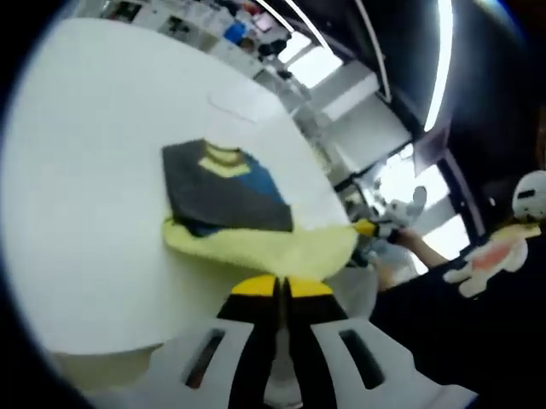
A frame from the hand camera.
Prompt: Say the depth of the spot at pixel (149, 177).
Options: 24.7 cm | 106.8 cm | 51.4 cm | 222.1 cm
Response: 24.7 cm

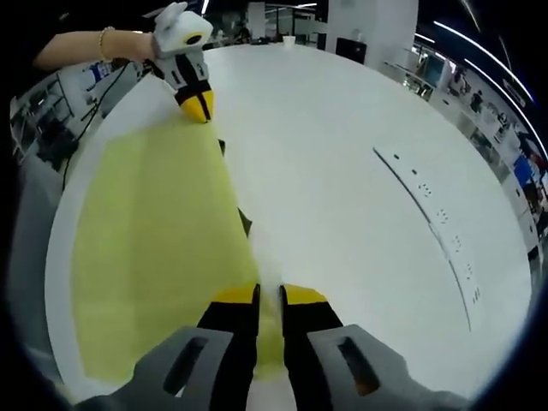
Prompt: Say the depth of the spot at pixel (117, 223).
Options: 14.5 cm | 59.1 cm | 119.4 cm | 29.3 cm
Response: 14.5 cm

